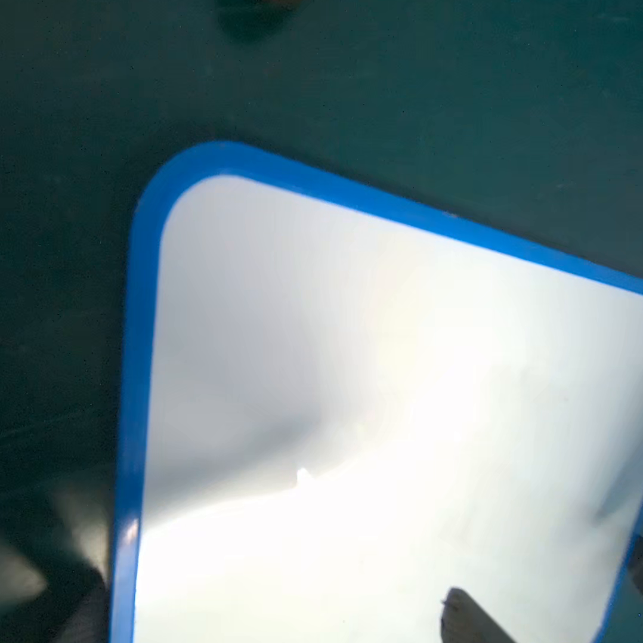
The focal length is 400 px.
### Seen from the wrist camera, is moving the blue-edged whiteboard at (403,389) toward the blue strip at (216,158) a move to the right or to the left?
left

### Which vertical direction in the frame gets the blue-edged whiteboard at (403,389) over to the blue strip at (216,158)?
up

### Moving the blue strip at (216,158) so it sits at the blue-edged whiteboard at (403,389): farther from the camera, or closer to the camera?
farther

